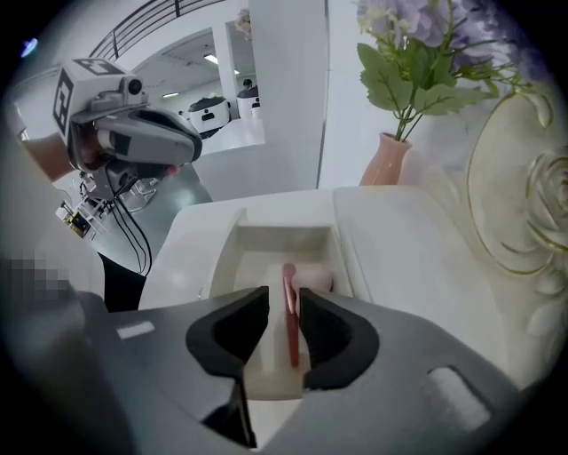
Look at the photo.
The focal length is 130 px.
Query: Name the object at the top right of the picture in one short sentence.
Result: It is a pink vase holding purple flowers with green leaves.
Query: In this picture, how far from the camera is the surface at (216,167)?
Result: 56.6 centimeters
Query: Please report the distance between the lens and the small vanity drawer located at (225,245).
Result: 11.5 centimeters
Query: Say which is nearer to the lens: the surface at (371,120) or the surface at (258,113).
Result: The surface at (371,120)
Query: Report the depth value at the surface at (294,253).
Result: 16.5 centimeters
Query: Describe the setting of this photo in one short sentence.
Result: It is a bright indoor space with white furniture and a railing in the background.
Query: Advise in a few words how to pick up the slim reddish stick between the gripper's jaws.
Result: Grip it gently around the middle.
